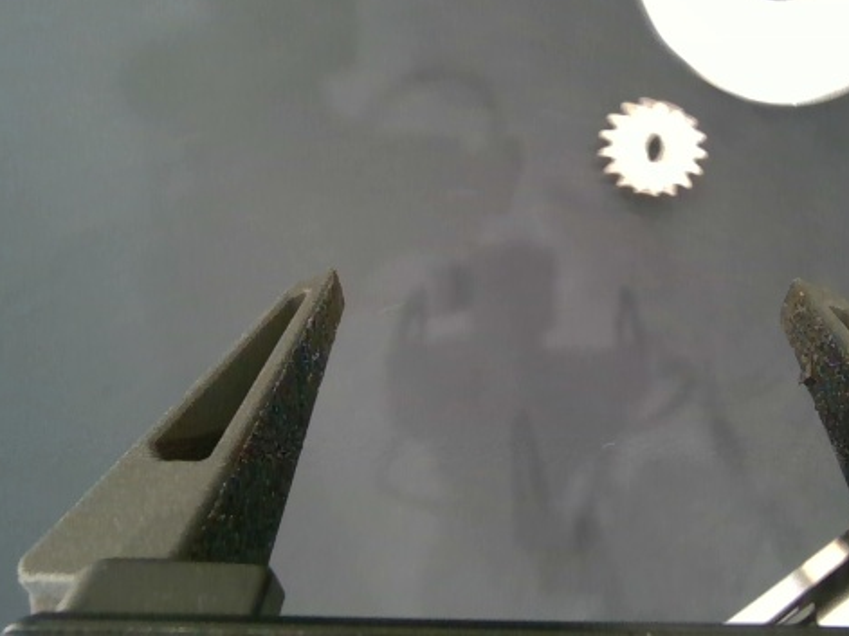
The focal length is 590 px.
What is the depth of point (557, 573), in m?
0.32
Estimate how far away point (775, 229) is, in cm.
30.4
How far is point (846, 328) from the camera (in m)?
0.11
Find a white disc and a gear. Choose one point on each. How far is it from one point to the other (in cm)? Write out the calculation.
White disc: at (785, 51), depth ≈ 28.8 cm
Gear: at (651, 150), depth ≈ 27.5 cm
Offset in the image plane ≈ 8.8 cm
Depth offset = 28.8 - 27.5 = 1.3 cm
Distance = √(offset in the image plane² + depth offset²) = √(8.8² + 1.3²) = 8.9 cm
